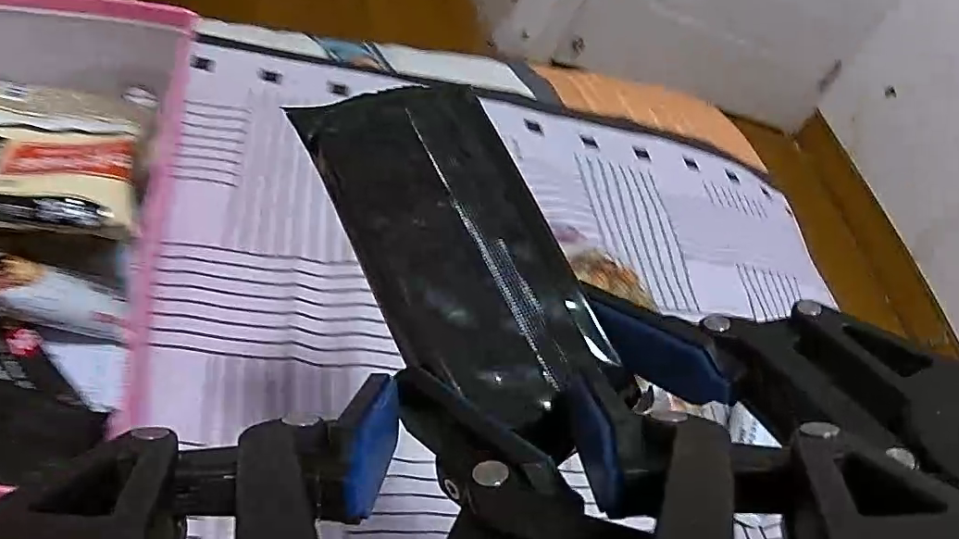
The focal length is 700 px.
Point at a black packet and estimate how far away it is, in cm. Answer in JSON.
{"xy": [473, 283], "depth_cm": 13.4}
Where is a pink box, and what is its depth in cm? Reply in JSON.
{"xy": [98, 37], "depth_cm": 34.1}
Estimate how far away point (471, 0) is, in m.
1.567
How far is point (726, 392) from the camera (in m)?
0.134
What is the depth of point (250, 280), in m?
0.372
